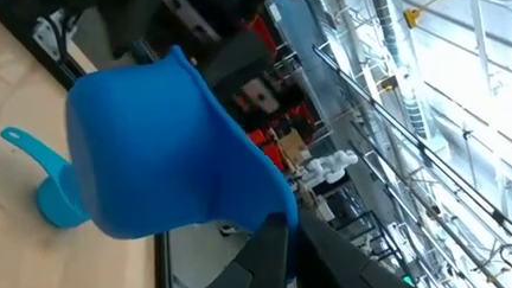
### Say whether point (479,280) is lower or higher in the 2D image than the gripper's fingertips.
In the 2D image, point (479,280) appears lower than the gripper's fingertips.

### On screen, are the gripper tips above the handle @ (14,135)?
No.

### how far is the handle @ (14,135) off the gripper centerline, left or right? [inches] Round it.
Seen from the wrist camera, the handle @ (14,135) is offset from the fingertips by 10 inches to the left.

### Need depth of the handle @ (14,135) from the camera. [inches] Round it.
The handle @ (14,135) has a depth from the camera of 16 inches.

